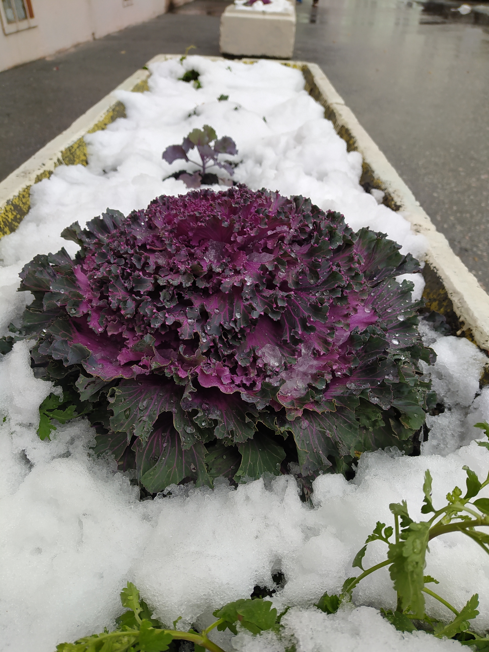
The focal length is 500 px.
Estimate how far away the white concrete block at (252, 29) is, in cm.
202.8
